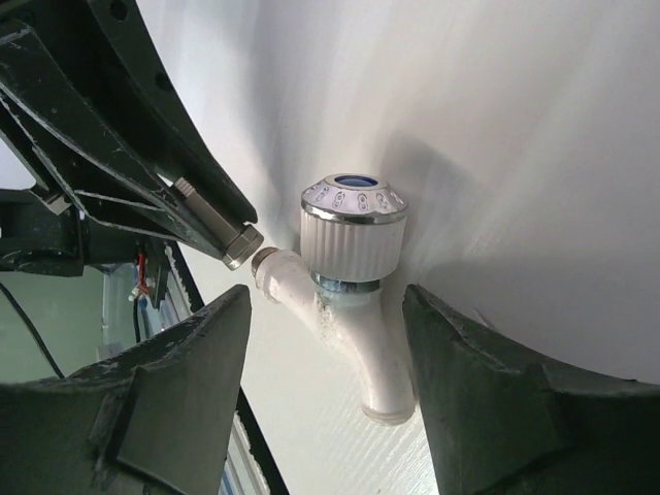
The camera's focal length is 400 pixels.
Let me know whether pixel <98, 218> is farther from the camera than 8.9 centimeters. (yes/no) Yes.
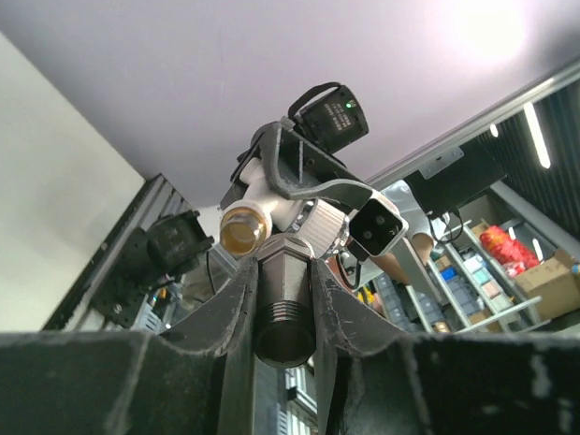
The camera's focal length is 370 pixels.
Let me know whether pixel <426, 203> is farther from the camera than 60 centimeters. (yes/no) Yes.
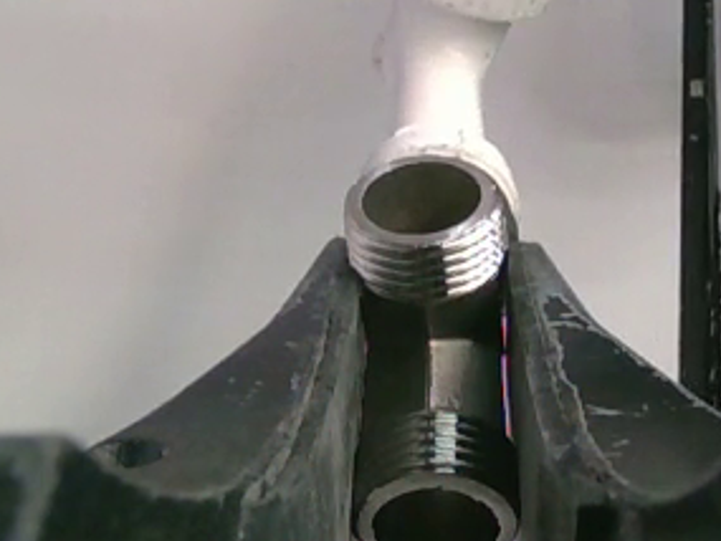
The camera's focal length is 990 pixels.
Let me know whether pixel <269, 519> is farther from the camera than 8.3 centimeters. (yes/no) No.
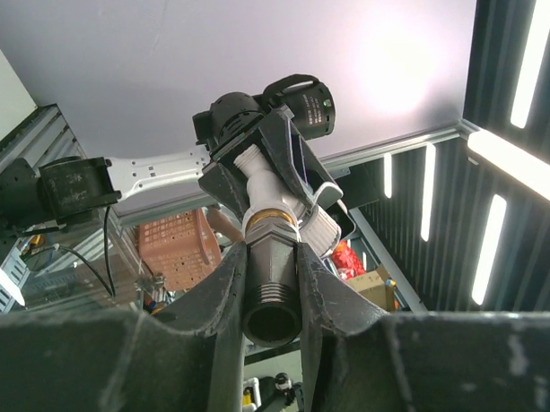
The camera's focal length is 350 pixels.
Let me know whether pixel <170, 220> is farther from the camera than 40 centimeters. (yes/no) Yes.
